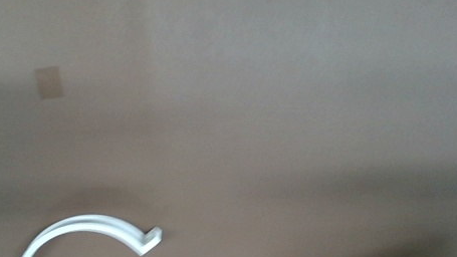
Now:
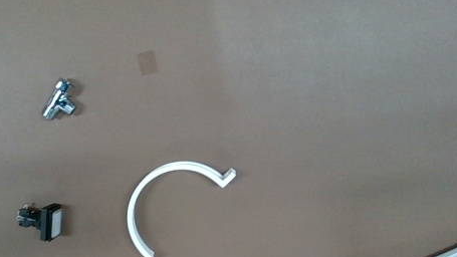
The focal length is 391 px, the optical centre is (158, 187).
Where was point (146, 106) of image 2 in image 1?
[45, 141]
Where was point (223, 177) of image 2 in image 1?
[145, 240]
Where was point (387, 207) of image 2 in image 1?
out of view
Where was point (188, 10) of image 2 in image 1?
[109, 15]
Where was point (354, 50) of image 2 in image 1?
[320, 93]
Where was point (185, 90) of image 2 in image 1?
[100, 125]
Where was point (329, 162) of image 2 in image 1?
[276, 226]
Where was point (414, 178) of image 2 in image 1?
[369, 248]
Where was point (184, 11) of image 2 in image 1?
[103, 16]
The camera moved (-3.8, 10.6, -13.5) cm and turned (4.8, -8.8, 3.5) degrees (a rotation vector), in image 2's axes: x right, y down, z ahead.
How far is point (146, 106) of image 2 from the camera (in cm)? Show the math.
In image 1: (45, 141)
Lens distortion: small
Corrected for the turn = (45, 141) rotated by (-4.8, 8.8, -3.5) degrees = (107, 180)
Disparity in y = 180 - 106 = 74 px
Pixels from centre = 180 - 187 = -7 px
Depth = (focal length * move down - pixels from centre * move ahead) / disparity = (391 * 10.6 - (-7) * (-13.5)) / 74 = (4144.6 - 94.5) / 74 = 4050.1 / 74 = 54.7 cm
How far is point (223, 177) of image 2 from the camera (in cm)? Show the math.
In image 1: (145, 240)
Lens distortion: small
Corrected for the turn = (145, 240) rotated by (-4.8, 8.8, -3.5) degrees = (210, 273)
Disparity in y = 273 - 177 = 96 px
Pixels from centre = 273 - 187 = 86 px
Depth = (focal length * move down - pixels from centre * move ahead) / disparity = (391 * 10.6 - 86 * (-13.5)) / 96 = (4144.6 - (-1161)) / 96 = 5305.6 / 96 = 55.3 cm
